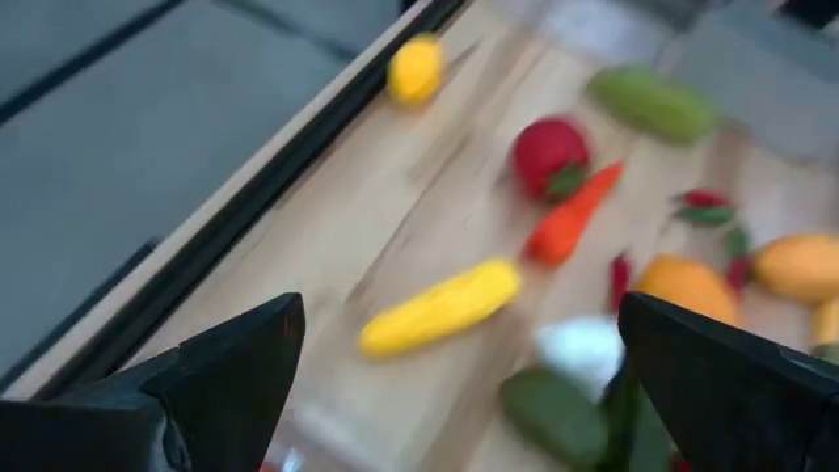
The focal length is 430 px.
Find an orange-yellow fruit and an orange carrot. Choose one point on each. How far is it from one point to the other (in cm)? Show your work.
Orange-yellow fruit: pixel (679, 281), depth ~ 31.0 cm
Orange carrot: pixel (555, 237), depth ~ 32.4 cm
Gap across the image ~ 9.3 cm
Depth gap = 32.4 - 31.0 = 1.4 cm
Straight-line distance = sqrt(gap across the image**2 + depth gap**2) = sqrt(9.3**2 + 1.4**2) = 9.4 cm
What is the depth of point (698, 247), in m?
0.382
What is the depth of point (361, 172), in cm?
37.1
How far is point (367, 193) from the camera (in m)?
0.362
